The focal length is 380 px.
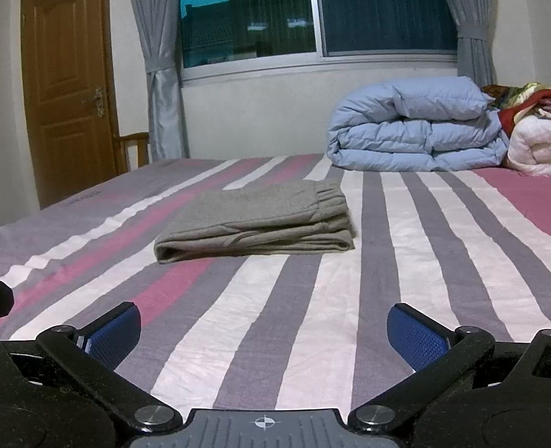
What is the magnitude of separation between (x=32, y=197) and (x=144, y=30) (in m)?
1.465

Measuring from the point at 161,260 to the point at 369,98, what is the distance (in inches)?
30.66

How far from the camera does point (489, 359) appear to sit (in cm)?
7.5

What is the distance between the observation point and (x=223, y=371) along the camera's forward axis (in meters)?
0.293

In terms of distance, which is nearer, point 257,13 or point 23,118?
point 257,13

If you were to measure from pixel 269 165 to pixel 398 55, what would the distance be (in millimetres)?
1076

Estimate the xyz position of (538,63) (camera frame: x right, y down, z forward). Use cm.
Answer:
(143.2, -85.7, 151.0)

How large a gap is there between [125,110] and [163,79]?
0.351 metres

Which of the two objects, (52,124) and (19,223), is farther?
(52,124)

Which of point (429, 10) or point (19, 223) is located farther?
point (429, 10)

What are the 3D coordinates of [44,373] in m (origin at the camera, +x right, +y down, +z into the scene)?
(-0.057, 0.038, 0.075)

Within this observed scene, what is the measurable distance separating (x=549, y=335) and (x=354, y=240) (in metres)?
0.483

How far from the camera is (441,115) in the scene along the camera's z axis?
38.17 inches

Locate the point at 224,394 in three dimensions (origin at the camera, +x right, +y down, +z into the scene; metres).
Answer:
(-0.039, 0.134, 0.269)

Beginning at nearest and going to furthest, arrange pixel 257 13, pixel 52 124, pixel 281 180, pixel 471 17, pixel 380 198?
1. pixel 380 198
2. pixel 281 180
3. pixel 471 17
4. pixel 257 13
5. pixel 52 124

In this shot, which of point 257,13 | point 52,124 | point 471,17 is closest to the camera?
point 471,17

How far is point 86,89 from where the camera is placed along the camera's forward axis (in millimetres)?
2004

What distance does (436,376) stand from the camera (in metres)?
0.067

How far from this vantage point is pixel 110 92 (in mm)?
2004

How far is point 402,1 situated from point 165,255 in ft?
6.308

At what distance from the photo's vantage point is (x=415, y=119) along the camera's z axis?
101.1cm

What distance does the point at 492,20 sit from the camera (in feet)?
5.116

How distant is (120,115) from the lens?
6.733ft
